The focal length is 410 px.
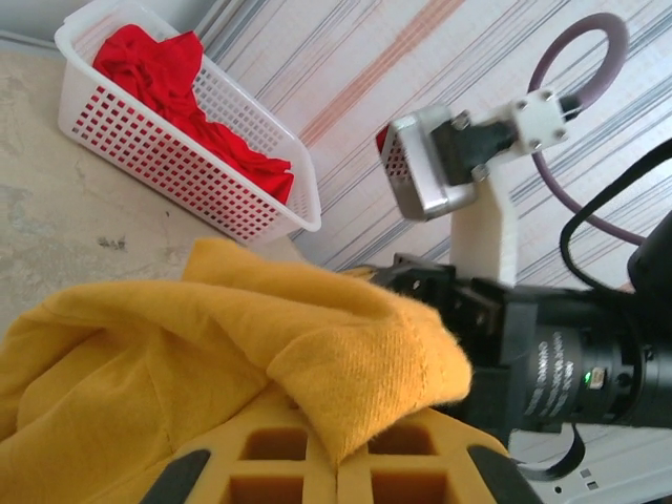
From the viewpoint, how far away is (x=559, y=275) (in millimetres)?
656

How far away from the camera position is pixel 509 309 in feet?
0.396

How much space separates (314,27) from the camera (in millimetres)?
678

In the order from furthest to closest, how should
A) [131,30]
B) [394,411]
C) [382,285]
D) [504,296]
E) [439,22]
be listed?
[439,22], [131,30], [382,285], [504,296], [394,411]

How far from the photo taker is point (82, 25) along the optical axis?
417 mm

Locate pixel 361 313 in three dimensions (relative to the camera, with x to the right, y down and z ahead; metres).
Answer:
(0.006, 0.013, 0.081)

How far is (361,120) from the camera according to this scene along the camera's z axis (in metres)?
0.691

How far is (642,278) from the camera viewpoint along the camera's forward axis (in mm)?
147

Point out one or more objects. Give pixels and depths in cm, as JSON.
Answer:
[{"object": "basket", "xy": [201, 173], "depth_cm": 47.1}]

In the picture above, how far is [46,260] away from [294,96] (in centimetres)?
49.5

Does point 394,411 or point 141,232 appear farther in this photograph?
point 141,232

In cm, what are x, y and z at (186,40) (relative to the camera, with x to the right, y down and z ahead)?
(-20.6, -29.7, 57.6)

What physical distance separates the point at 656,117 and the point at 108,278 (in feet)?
2.376

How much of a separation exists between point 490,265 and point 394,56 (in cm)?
59.5

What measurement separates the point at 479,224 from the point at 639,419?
9.4 cm

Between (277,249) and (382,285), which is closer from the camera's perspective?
(382,285)

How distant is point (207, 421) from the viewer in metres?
0.103

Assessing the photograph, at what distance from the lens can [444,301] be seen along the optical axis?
15.1 centimetres
